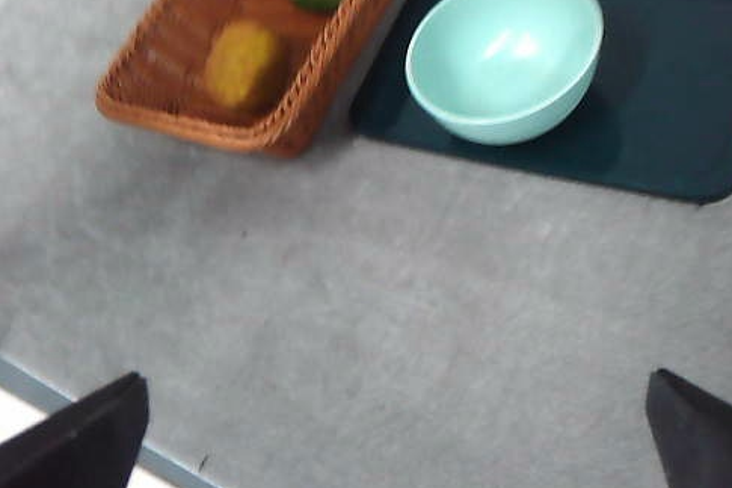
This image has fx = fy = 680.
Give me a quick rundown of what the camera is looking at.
A grey surface with a brown woven basket at the upper left, holding a yellow item and part of something green. At the upper right, a light mint bowl sits on a dark flat tray or mat. Two dark gripper fingers poke in at the lower corners, and most of the middle is clear.
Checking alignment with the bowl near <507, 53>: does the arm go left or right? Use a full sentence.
For alignment with the bowl near <507, 53>, the direction of travel is right.
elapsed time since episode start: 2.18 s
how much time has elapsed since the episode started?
2.18 s have elapsed since the episode started.
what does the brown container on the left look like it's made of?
Woven wicker or a wicker-like plastic
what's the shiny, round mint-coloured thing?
It's an empty bowl.
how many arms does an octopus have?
An octopus has eight arms.
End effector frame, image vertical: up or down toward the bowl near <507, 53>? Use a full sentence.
To point straight at the bowl near <507, 53>, the robot's hand shifts in its camera picture up.
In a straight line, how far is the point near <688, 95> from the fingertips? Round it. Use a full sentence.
The distance separating the point near <688, 95> from the fingertips is 36 centimetres.
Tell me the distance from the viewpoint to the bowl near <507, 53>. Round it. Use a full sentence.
From where the picture was taken, the bowl near <507, 53> is about 46 centimetres away.
